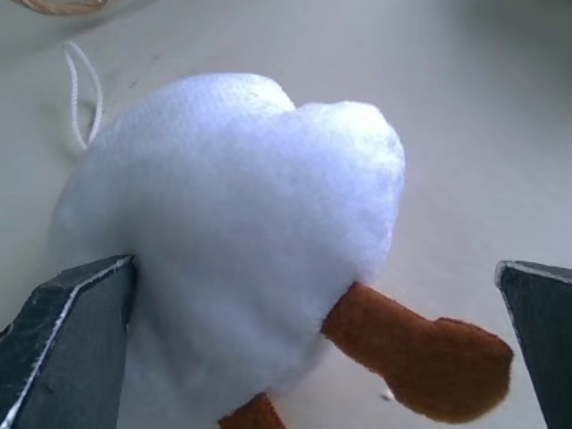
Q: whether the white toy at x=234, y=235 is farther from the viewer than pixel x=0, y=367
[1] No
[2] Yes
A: [2] Yes
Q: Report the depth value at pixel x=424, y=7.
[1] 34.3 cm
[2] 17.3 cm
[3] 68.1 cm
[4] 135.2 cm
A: [2] 17.3 cm
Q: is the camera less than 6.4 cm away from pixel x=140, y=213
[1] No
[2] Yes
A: [1] No
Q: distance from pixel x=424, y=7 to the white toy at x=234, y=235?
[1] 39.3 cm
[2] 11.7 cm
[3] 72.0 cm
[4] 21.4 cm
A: [2] 11.7 cm
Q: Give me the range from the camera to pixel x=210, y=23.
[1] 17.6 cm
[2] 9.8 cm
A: [1] 17.6 cm
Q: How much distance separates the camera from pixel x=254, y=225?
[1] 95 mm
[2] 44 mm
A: [1] 95 mm
